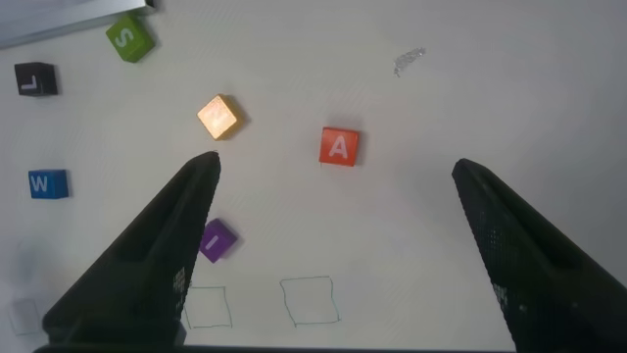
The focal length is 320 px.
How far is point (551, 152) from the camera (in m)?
0.254
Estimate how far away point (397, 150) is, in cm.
27.4
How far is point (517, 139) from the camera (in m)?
0.257
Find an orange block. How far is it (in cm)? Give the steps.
Position in the image: (340, 140)
Edge pixels: (337, 164), (341, 129)
Apparent span = √((341 − 337)² + (164 − 129)²) = 35 px
Actual span ≈ 2.9 cm
Distance from the camera = focal length × actual span ÷ apparent span = 320 × 2.9 ÷ 35 = 26.5 cm
